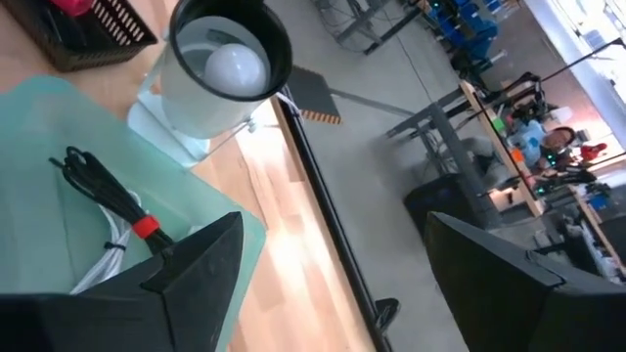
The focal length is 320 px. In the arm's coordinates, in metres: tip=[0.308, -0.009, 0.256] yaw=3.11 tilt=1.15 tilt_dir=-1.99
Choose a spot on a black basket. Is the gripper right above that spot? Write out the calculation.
Black basket: at (96, 39)
Where the gripper would land: (116, 340)
Gap right in the picture ≈ -0.138 m
Gap up in the picture ≈ 0.314 m
Picture right, in the arm's axes = (cos(yaw), sin(yaw)) = (cos(3.11), sin(3.11)) = (-1.000, 0.032)
Picture up, in the arm's axes = (-sin(yaw), cos(yaw)) = (-0.032, -1.000)
Move = gap right × picture right + gap up × picture up = -0.138 × (-1.000, 0.032) + 0.314 × (-0.032, -1.000) = (0.128, -0.318) m
Goal = tip + move = (0.308, -0.009) + (0.128, -0.318) = (0.436, -0.327) m
Length of the move = √(0.128² + (-0.318)²) = 0.343 m
Lined up (within 0.02 m)? 0.343 ≥ 0.02, so no
